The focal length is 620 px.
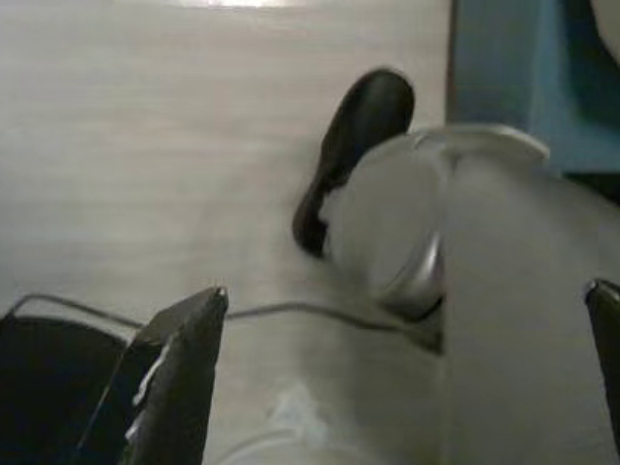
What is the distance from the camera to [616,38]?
0.31 meters

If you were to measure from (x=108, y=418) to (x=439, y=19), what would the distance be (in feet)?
1.84

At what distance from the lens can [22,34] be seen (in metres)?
0.57

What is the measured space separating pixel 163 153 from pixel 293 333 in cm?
23.0

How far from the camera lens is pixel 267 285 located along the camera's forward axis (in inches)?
25.81

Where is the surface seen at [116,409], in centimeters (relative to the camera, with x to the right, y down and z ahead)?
(-2.4, 2.2, 7.9)

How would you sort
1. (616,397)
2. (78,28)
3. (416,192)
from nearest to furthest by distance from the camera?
(616,397)
(416,192)
(78,28)

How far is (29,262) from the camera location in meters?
0.64

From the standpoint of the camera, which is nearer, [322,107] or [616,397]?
[616,397]

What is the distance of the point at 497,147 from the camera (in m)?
0.31

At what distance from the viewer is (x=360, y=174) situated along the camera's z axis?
0.40m

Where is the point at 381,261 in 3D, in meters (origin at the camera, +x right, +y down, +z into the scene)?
(0.035, 0.014, 0.304)

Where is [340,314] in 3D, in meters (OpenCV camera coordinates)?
(0.033, 0.088, 0.668)

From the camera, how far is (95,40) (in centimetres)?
57.7

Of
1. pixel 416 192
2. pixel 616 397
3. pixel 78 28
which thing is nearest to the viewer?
pixel 616 397

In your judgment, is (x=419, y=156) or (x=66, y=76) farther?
(x=66, y=76)

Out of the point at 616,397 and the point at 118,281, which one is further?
the point at 118,281

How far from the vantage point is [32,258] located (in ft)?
2.11

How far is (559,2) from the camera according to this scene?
352 mm

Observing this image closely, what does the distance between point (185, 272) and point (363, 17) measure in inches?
12.19

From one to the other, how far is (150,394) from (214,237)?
562 mm

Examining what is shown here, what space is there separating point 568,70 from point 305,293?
375 millimetres

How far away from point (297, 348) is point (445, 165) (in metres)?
0.43
